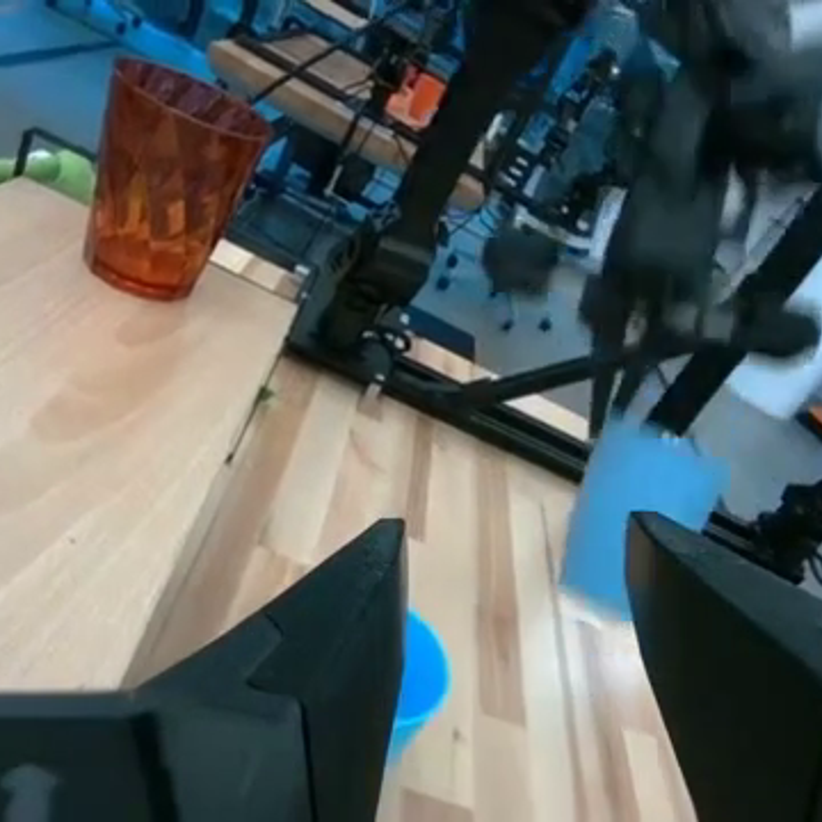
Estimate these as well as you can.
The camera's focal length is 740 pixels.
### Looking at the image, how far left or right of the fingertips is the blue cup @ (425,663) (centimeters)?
Left 2.2 centimeters

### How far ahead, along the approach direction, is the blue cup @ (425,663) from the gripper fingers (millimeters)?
245 millimeters

